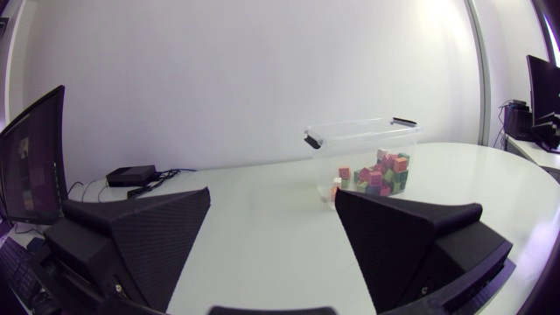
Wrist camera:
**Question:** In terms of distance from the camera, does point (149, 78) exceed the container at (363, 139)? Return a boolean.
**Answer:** True

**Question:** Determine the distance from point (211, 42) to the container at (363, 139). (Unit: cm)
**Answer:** About 66.8 centimeters

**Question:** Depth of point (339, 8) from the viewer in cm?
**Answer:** About 66.8 centimeters

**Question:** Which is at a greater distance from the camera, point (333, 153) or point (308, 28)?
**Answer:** Point (308, 28)

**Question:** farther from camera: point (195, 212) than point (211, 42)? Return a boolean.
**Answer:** False

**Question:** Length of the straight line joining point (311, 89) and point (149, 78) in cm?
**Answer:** About 70.0 centimeters

